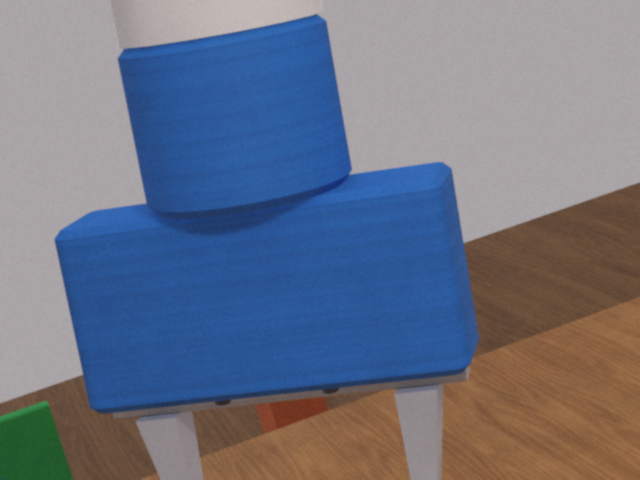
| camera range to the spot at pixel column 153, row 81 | 44.4 centimetres |
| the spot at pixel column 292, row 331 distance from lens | 46.4 centimetres |
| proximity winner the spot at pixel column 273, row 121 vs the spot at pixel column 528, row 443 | the spot at pixel column 273, row 121 |
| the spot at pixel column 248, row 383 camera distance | 47.0 centimetres |
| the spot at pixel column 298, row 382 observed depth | 46.7 centimetres |
